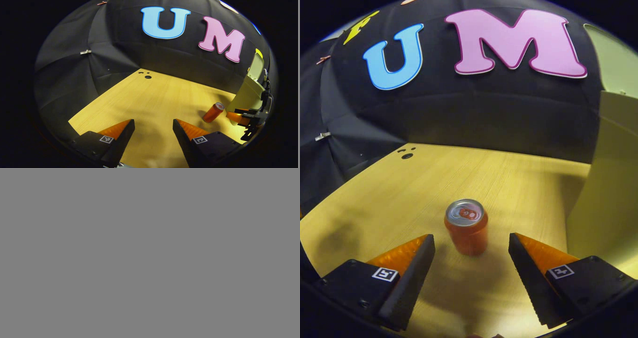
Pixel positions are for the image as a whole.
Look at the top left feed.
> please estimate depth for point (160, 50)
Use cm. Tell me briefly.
From the lens, point (160, 50) is about 54.8 cm away.
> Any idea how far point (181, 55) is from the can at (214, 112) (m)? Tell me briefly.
The distance from point (181, 55) to the can at (214, 112) is 0.459 m.
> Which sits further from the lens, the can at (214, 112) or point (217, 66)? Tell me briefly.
Ranking point (217, 66) and the can at (214, 112) by depth, the farther comes out as point (217, 66).
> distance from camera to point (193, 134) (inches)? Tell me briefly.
Point (193, 134) sits 3.2 in from the camera.
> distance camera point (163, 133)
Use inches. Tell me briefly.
The distance between the lens and point (163, 133) is 10.0 in.
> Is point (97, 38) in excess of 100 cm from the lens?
nope
